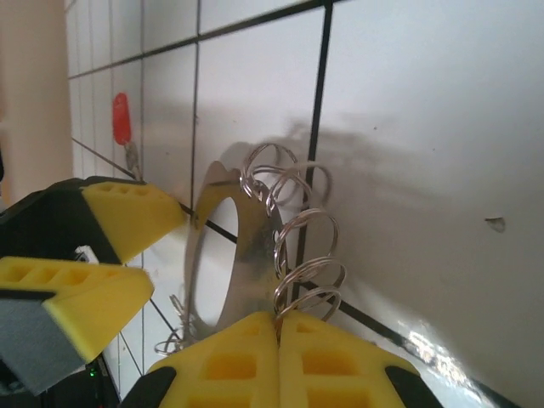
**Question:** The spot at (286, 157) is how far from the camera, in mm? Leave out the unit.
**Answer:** 133

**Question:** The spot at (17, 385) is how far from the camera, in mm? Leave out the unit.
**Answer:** 150

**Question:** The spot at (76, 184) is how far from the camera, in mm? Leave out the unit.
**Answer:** 215

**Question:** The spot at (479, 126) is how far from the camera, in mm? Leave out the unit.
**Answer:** 77

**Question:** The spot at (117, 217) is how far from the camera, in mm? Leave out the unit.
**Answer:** 212

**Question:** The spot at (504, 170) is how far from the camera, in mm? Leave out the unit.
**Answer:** 74

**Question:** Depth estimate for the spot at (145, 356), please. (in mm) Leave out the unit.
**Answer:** 321

